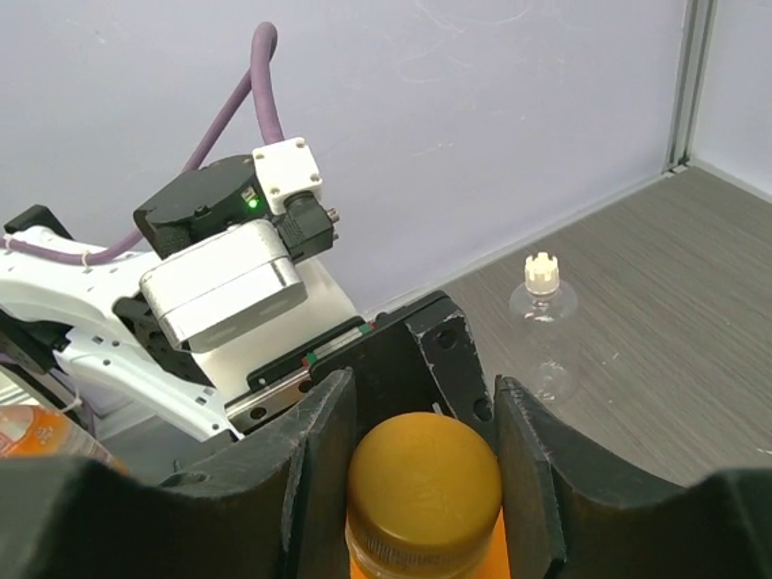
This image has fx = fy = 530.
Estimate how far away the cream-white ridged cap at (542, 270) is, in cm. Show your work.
Actual size ≈ 4.0 cm
Edge pixels: (542, 252), (542, 294)
Apparent size = 294 − 252 = 42 px
Depth = focal length × actual size ÷ apparent size = 530 × 4.0 ÷ 42 = 50.5 cm
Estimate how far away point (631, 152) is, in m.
0.893
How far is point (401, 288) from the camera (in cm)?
85.1
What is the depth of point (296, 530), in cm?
8.4
